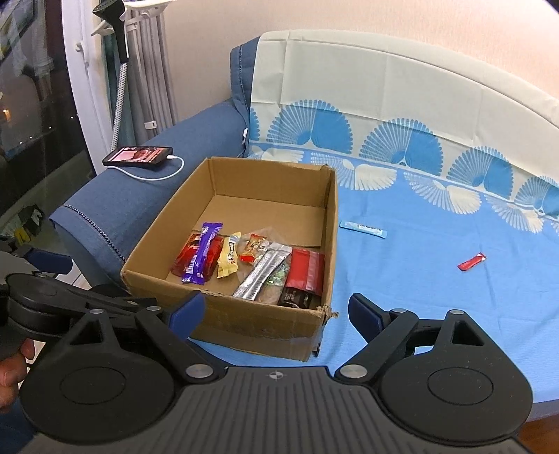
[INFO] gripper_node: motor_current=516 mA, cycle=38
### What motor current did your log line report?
516 mA

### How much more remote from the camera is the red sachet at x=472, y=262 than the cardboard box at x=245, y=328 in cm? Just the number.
15.0

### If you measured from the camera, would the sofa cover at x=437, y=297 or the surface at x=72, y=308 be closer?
surface at x=72, y=308

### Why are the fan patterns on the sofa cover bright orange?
They aren't orange; they're blue and white.

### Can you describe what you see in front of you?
I see a sofa with a blue cover decorated with fan shapes, and an open cardboard box with colourful wrapped packets inside. Two more small packets lie on the seat, and a phone rests on the armrest. My black gripper fills the bottom of the view.

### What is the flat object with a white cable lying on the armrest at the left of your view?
It looks like a phone with a white cable next to it.

